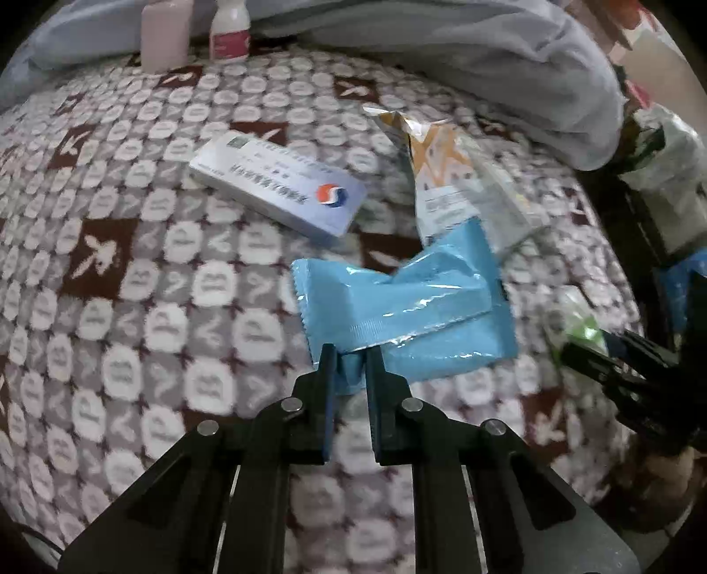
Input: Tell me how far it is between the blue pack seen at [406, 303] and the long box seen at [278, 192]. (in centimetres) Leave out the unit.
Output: 9.3
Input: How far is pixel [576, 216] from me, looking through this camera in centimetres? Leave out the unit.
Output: 24.5
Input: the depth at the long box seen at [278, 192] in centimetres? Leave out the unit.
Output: 14.5
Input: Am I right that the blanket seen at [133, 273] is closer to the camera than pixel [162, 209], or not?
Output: yes
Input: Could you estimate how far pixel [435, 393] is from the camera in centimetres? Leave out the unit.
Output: 13.6
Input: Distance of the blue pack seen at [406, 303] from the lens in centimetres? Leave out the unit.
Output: 13.4
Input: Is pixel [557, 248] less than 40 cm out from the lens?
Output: yes
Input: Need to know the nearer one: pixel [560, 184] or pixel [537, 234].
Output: pixel [537, 234]
